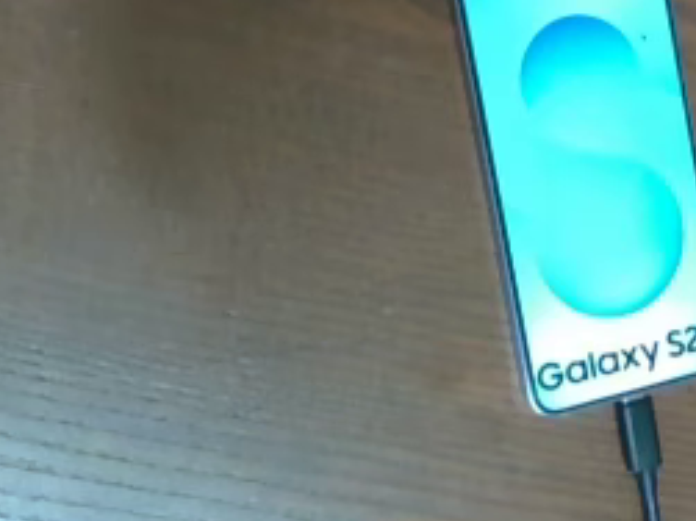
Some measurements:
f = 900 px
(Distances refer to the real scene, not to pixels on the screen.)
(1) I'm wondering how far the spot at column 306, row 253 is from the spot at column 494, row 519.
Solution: Roughly 10.3 cm.
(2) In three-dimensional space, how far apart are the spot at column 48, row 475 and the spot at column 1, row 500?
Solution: Close to 1.4 cm.
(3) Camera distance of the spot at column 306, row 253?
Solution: The depth is 26.6 cm.
